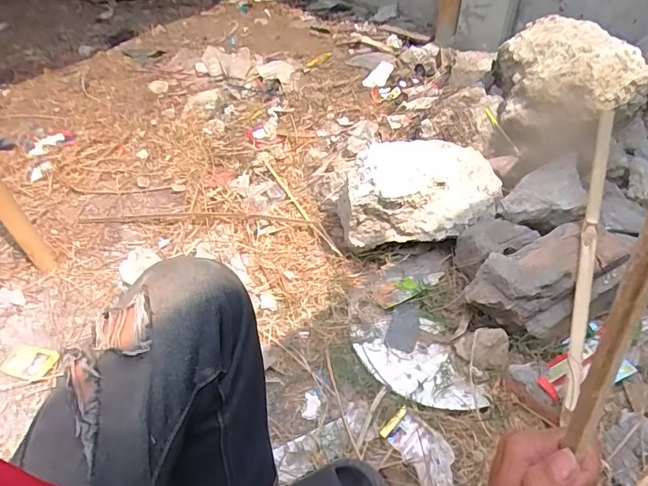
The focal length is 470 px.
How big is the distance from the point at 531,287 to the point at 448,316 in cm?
18.0

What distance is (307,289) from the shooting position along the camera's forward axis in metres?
1.050

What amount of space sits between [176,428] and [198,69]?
1.514m

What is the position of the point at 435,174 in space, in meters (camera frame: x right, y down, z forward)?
(0.242, -0.150, 1.029)

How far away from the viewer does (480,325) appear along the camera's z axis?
0.924 meters

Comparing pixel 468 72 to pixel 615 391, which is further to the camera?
pixel 468 72

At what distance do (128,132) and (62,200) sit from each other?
0.994 ft

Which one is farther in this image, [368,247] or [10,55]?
[10,55]

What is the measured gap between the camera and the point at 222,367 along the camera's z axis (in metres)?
0.459

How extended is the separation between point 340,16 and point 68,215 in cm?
135.3

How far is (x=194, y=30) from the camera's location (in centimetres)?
179.2

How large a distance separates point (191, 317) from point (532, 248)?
71.3 centimetres

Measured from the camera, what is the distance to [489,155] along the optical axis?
1232 millimetres

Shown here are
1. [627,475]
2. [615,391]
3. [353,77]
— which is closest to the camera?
[627,475]

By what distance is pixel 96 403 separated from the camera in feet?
1.350

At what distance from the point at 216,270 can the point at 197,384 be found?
11.0 cm

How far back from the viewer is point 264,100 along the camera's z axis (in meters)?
1.496

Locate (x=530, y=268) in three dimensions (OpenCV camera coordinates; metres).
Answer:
(0.373, 0.046, 0.853)

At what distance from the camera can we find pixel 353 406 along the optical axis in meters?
0.867

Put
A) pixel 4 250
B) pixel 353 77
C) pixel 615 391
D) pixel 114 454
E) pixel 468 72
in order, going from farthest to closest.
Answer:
pixel 353 77, pixel 468 72, pixel 4 250, pixel 615 391, pixel 114 454

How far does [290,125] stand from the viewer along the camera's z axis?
1422 millimetres

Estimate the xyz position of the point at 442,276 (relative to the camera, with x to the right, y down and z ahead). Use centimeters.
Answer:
(25.5, 7.2, 102.1)

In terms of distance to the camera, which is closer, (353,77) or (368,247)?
(368,247)
